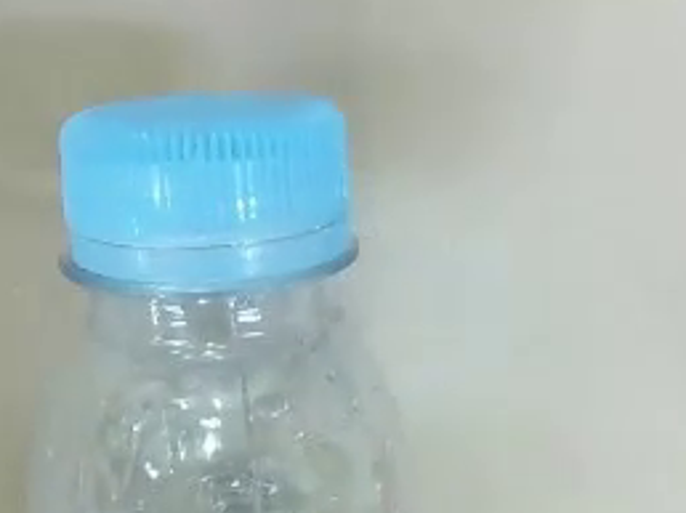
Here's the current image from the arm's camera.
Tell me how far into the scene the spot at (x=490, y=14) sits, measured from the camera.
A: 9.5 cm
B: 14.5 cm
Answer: B: 14.5 cm
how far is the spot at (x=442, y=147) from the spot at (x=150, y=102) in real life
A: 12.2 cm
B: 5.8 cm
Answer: B: 5.8 cm
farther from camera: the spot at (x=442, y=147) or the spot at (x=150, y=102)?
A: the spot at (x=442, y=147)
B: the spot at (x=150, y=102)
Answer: A: the spot at (x=442, y=147)
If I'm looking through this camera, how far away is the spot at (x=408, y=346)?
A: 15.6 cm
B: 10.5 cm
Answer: A: 15.6 cm
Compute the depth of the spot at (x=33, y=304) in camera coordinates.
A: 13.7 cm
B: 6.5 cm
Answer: A: 13.7 cm
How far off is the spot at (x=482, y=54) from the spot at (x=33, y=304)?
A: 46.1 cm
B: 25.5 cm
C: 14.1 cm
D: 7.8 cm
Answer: D: 7.8 cm
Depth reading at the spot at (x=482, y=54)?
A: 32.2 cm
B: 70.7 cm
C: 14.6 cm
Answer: C: 14.6 cm
